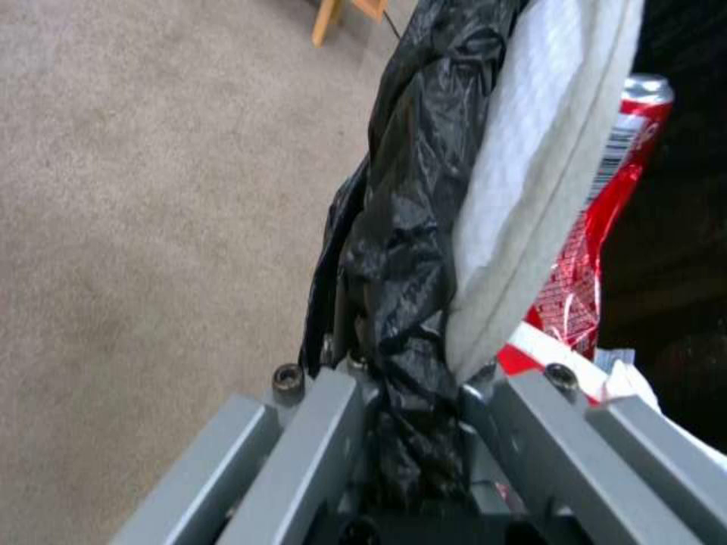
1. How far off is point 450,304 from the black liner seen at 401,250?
~1.7 centimeters
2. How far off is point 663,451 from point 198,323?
~58.4 centimeters
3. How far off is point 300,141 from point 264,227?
~24.6 centimeters
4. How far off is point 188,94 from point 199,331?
~44.9 centimeters
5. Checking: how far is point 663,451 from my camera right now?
7.1 centimeters.
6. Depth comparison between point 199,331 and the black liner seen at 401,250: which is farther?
Point 199,331.
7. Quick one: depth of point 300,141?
Looks like 89.8 centimeters.
